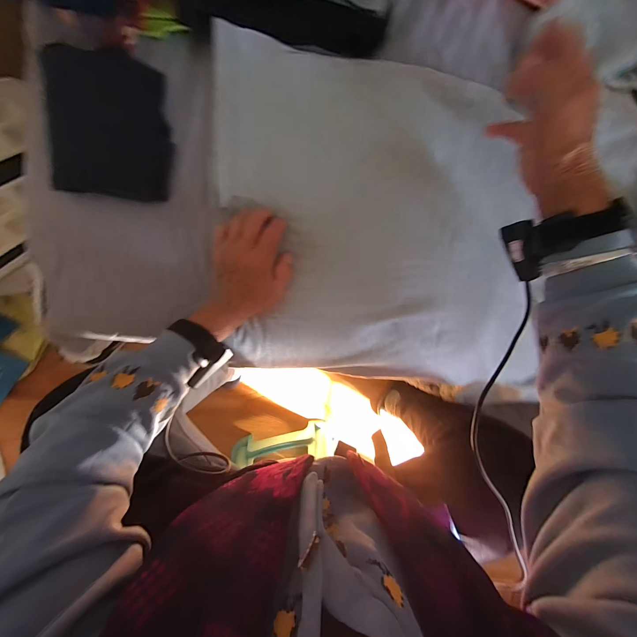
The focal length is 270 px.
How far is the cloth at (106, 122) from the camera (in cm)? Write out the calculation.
Edge pixels: (108, 47), (109, 197)
True size ≈ 18.0 cm
Apparent size = sqrt((109 - 108)^2 + (197 - 47)^2) = 150 px
Depth = focal length * true size / apparent size = 270 * 18.0 / 150 = 32.4 cm
